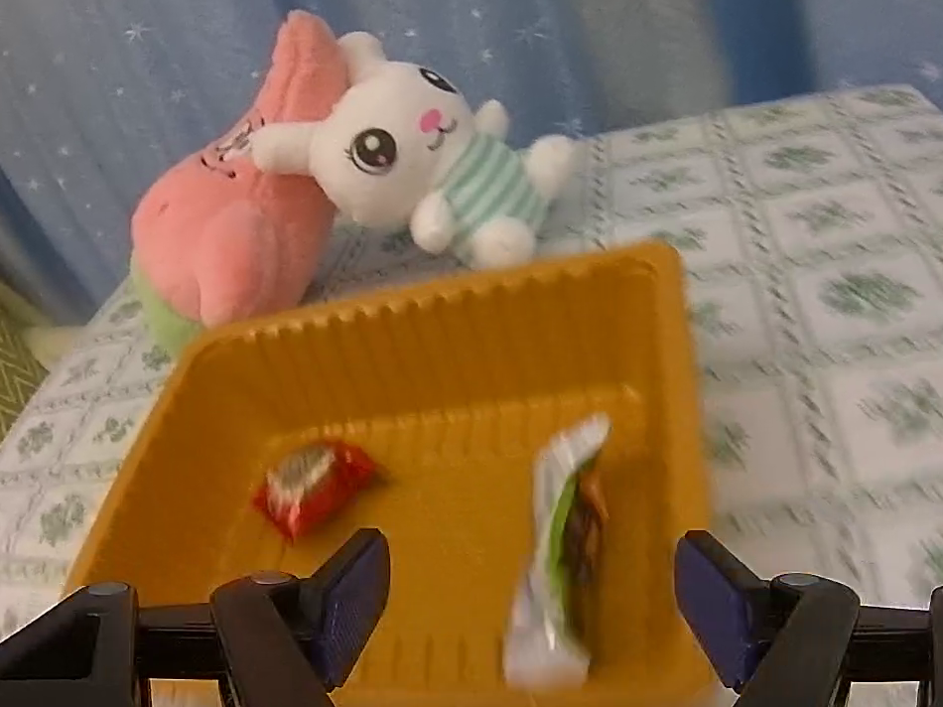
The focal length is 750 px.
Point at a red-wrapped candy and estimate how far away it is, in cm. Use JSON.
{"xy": [316, 480], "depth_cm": 33.7}
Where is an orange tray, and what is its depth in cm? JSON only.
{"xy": [454, 376], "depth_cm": 37.3}
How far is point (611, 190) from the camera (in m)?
0.532
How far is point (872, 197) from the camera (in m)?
0.436
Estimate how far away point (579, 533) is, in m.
0.281
